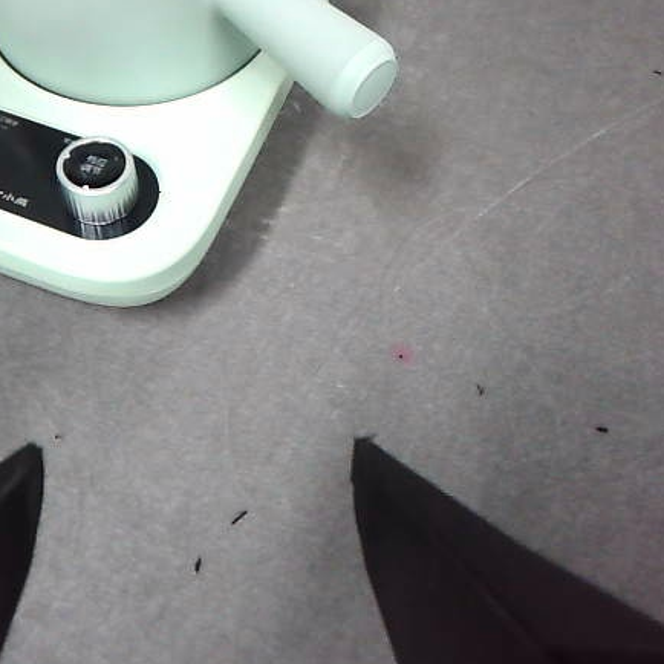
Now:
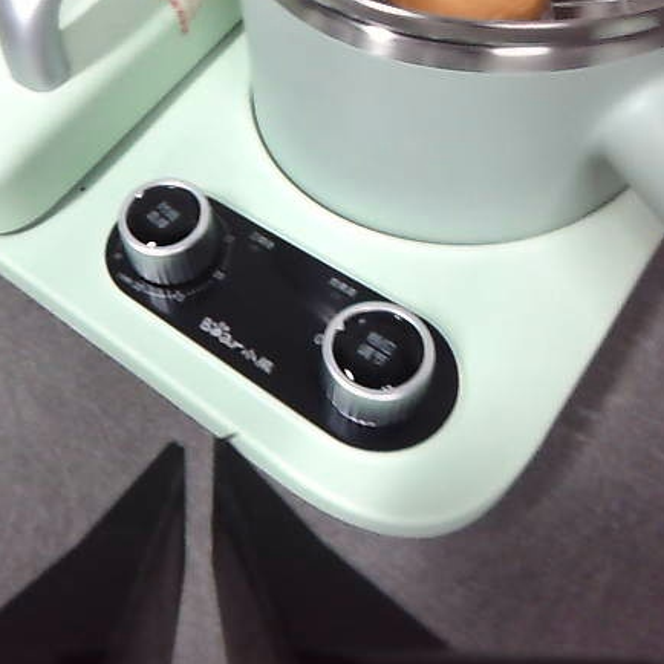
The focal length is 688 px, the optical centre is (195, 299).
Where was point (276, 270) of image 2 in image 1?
[20, 138]
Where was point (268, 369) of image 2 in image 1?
[24, 204]
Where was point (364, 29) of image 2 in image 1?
out of view
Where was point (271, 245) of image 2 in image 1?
[15, 123]
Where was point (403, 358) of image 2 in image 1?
[112, 166]
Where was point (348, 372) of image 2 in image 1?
[77, 184]
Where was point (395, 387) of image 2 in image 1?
[110, 184]
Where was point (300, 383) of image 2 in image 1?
[49, 207]
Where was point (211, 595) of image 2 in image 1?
[15, 396]
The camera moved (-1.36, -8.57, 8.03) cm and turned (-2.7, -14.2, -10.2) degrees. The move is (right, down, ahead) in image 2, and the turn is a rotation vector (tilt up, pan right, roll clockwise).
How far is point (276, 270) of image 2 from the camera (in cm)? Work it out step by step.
In image 1: (20, 138)
Lens distortion: small
Without the rotation = (20, 138) rotated by (2.7, 14.2, 10.2) degrees = (226, 95)
Disparity in y = 95 - 270 = -175 px
Pixels from centre = 95 - 299 = -204 px
Depth = (focal length * move down - pixels from centre * move ahead) / disparity = (688 * (-8.57) - (-204) * 8.03) / (-175) = (-5896.16 - (-1638.12)) / (-175) = -4258.04 / (-175) = 24.3 cm
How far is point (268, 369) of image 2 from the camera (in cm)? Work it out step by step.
In image 1: (24, 204)
Lens distortion: small
Without the rotation = (24, 204) rotated by (2.7, 14.2, 10.2) degrees = (218, 160)
Disparity in y = 160 - 369 = -209 px
Pixels from centre = 160 - 299 = -139 px
Depth = (focal length * move down - pixels from centre * move ahead) / disparity = (688 * (-8.57) - (-139) * 8.03) / (-209) = (-5896.16 - (-1116.17)) / (-209) = -4779.99 / (-209) = 22.9 cm
